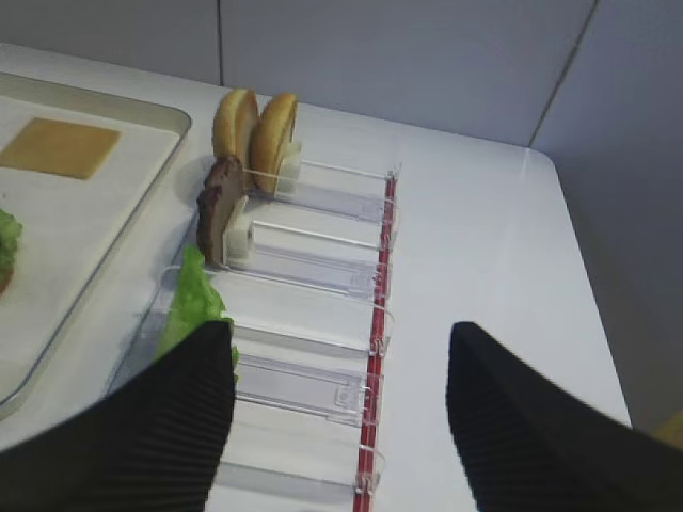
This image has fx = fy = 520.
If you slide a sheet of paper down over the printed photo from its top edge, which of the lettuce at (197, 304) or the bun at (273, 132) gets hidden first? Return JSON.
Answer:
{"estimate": "the bun"}
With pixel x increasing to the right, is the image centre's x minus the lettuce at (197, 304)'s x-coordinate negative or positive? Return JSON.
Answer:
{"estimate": "positive"}
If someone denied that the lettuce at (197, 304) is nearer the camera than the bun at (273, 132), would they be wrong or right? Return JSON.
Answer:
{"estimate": "wrong"}
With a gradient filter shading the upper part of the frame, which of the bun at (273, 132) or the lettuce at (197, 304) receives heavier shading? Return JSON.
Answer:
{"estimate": "the bun"}
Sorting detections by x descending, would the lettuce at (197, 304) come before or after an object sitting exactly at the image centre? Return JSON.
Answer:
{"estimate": "after"}
